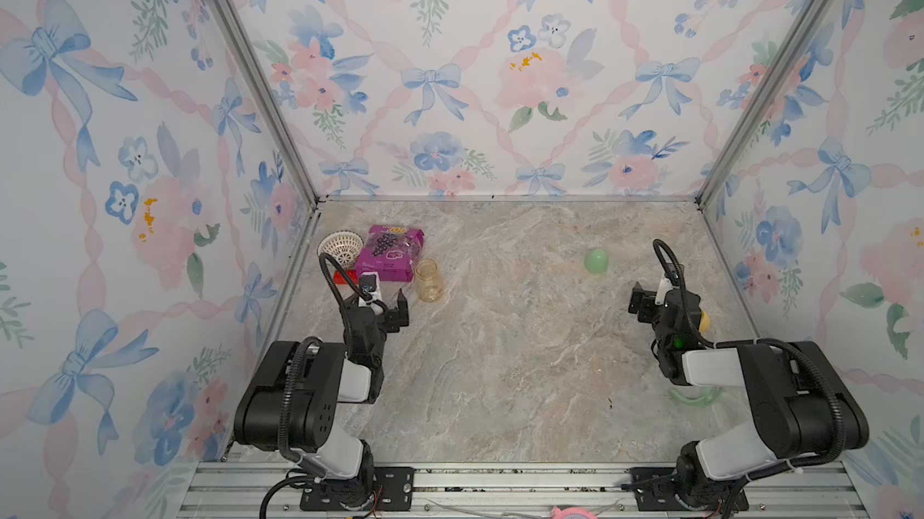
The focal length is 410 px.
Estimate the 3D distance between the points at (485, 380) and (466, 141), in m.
0.622
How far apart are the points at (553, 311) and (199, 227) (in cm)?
76.8
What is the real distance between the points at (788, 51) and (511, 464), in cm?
105.0
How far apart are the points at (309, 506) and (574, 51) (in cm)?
107.0
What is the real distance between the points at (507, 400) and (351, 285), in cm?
40.2
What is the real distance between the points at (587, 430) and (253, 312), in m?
0.796
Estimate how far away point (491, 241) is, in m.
1.140
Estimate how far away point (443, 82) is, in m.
0.996
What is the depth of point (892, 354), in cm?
68.0
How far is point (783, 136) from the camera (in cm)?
95.2
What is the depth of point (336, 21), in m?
0.879
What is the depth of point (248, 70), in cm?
92.1
